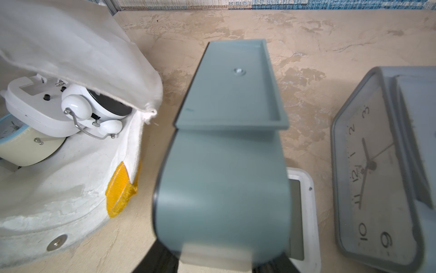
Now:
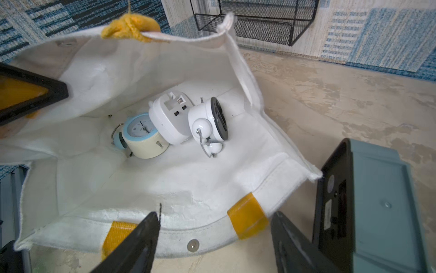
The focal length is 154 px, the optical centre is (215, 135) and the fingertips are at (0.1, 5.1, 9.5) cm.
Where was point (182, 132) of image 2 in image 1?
[62, 118]
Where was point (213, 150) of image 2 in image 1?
[108, 129]
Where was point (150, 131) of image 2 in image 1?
[19, 128]
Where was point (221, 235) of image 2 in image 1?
[96, 220]
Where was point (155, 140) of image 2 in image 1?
[30, 137]
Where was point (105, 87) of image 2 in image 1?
out of view
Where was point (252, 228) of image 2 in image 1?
[120, 199]
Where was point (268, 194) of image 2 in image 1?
[131, 156]
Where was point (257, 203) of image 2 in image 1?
[125, 170]
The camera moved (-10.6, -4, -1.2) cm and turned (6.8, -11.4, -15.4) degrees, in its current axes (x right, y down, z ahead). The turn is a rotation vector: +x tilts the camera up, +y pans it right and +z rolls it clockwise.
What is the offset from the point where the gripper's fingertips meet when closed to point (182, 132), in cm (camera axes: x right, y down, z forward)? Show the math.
Same point in image 1: (62, 118)
Lens distortion: small
Corrected for the turn = (62, 118) rotated by (-6.8, 11.4, 15.4) degrees = (121, 108)
Shift in x = 121 - 182 = -61 px
Pixels from centre = 121 - 215 = -94 px
Depth = (focal length * move right - pixels from centre * move ahead) / shift = (154 * (-10.6) - (-94) * (-1.2)) / (-61) = (-1632.4 - 112.8) / (-61) = -1745.2 / (-61) = 28.6 cm
Right of the camera = (x - centre x) * depth / focal length = (182 - 215) * 28.6 / 154 = -6.1 cm
Down from the camera = (y - centre y) * depth / focal length = (132 - 135) * 28.6 / 154 = -0.6 cm
From the fingertips = (right, down, depth) - fingertips = (-6.1, -0.6, 28.6) - (0.1, 5.1, 9.5) = (-6.2, -5.7, 19.1) cm
Is that point where the fingertips would close? no
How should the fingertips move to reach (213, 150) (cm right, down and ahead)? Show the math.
Same point in image 1: (108, 129)
Lens distortion: small
Corrected for the turn = (108, 129) rotated by (-6.8, 11.4, 15.4) degrees = (151, 125)
Shift in x = 151 - 213 = -62 px
Pixels from centre = 151 - 215 = -64 px
Depth = (focal length * move right - pixels from centre * move ahead) / shift = (154 * (-10.6) - (-64) * (-1.2)) / (-62) = (-1632.4 - 76.8) / (-62) = -1709.2 / (-62) = 27.6 cm
Right of the camera: about -0.3 cm
Down from the camera: about 2.5 cm
From the fingertips = (right, down, depth) - fingertips = (-0.3, 2.5, 27.6) - (0.1, 5.1, 9.5) = (-0.4, -2.6, 18.1) cm
Is that point where the fingertips would close? no
